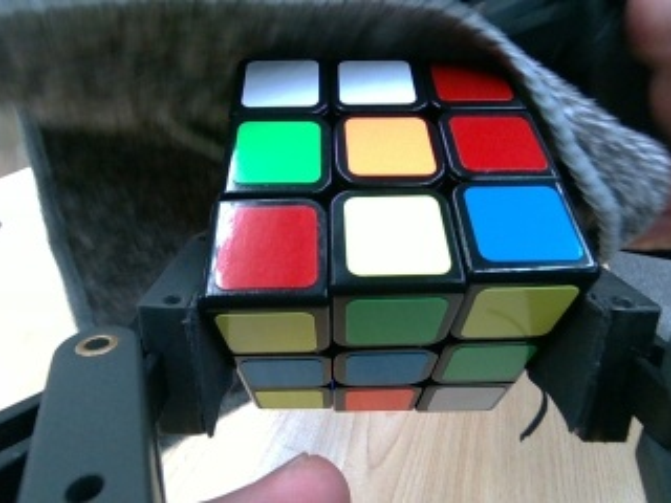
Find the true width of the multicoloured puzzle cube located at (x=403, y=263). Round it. Around 6 cm.
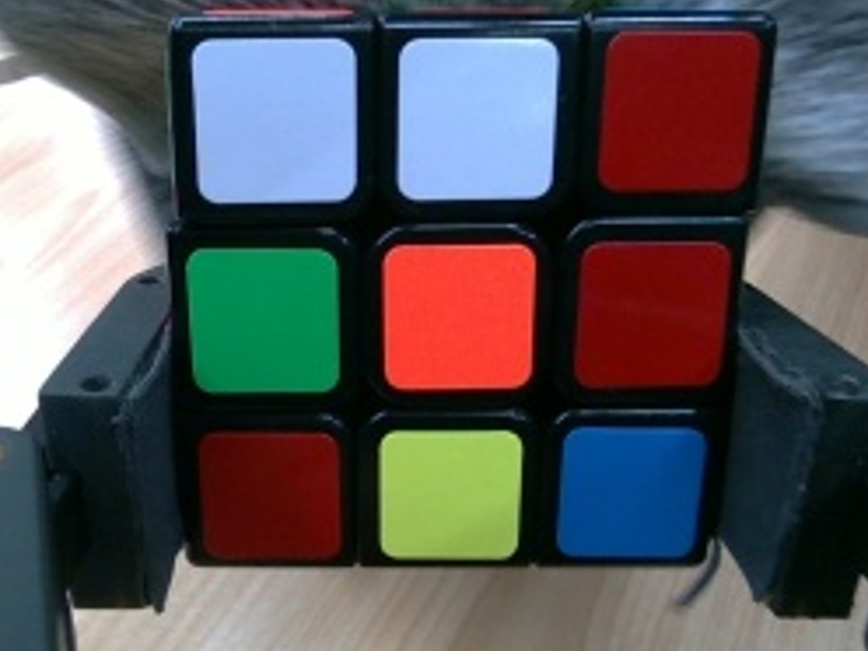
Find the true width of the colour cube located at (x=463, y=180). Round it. Around 6 cm.
